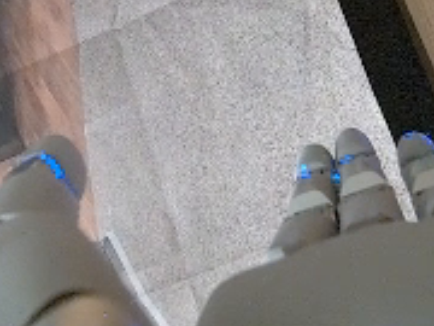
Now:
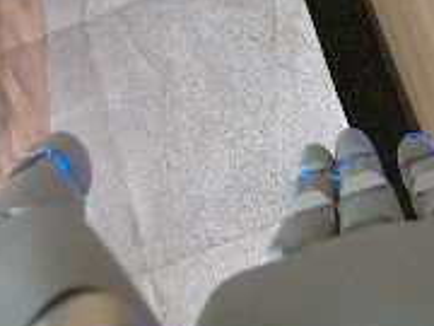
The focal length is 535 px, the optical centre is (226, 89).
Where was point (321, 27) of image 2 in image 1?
[355, 27]
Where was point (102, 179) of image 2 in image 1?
[138, 187]
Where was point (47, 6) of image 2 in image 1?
[77, 14]
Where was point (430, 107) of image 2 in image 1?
out of view
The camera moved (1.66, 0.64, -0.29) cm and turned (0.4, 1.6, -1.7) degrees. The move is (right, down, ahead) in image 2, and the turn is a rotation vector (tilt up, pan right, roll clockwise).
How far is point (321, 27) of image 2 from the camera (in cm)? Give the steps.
Same point in image 1: (355, 27)
Lens distortion: small, but non-square pixels can throw off triangulation
Depth by eye ≈ 49.8 cm
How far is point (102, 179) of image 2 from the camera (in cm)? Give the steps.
Same point in image 1: (138, 187)
Lens distortion: small, but non-square pixels can throw off triangulation
Depth by eye ≈ 47.0 cm
